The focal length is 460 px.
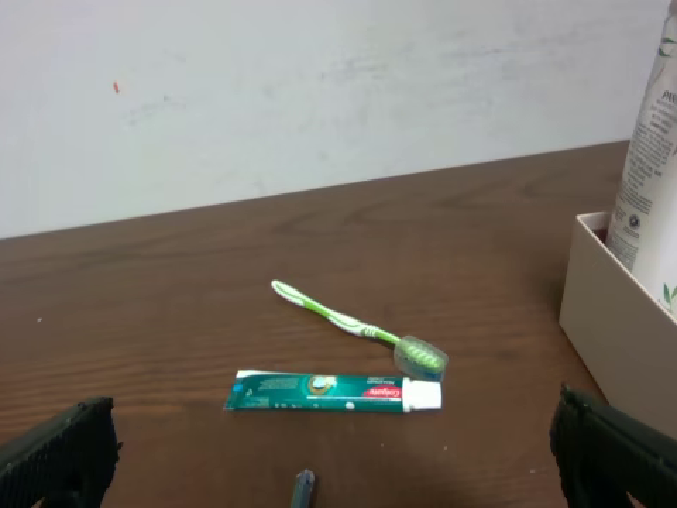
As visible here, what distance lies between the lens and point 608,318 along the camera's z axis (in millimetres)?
270

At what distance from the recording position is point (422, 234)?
485 millimetres

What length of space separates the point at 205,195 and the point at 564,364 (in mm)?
471

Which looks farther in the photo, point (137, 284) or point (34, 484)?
point (137, 284)

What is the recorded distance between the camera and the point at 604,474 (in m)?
0.075

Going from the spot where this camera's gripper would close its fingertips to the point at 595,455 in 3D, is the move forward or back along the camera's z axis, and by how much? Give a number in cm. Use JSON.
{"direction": "back", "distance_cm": 1.9}

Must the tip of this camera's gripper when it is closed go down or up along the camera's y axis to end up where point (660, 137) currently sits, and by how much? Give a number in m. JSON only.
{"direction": "up", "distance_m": 0.092}

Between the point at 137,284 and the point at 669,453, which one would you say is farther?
the point at 137,284

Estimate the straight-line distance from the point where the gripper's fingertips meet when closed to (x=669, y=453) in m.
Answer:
0.059

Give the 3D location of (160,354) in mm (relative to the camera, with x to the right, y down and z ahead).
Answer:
(-147, 83, 372)

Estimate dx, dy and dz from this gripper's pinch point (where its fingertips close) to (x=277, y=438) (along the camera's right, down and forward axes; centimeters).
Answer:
(-3.6, 8.3, 19.5)

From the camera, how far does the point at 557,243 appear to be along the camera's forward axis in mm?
441

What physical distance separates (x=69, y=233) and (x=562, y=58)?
26.31 inches

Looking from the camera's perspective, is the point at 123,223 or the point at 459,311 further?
the point at 123,223

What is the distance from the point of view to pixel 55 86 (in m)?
0.522

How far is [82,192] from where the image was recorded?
0.591m

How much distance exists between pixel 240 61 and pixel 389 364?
39.1cm

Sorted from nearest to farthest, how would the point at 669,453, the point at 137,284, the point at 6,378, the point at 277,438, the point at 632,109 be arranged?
the point at 669,453 < the point at 277,438 < the point at 6,378 < the point at 137,284 < the point at 632,109

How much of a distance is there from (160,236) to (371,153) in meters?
0.289

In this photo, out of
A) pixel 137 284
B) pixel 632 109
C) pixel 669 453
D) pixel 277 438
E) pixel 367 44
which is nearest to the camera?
pixel 669 453

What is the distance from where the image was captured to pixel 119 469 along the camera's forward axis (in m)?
0.284

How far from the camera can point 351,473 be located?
26.4cm

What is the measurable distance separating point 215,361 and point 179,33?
37.3cm

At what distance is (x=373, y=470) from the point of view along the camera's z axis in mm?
264

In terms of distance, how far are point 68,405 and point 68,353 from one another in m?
0.067

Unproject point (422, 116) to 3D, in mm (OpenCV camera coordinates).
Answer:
(105, -174, 582)

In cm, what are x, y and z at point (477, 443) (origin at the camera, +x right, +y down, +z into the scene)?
(8.2, 11.2, 27.2)
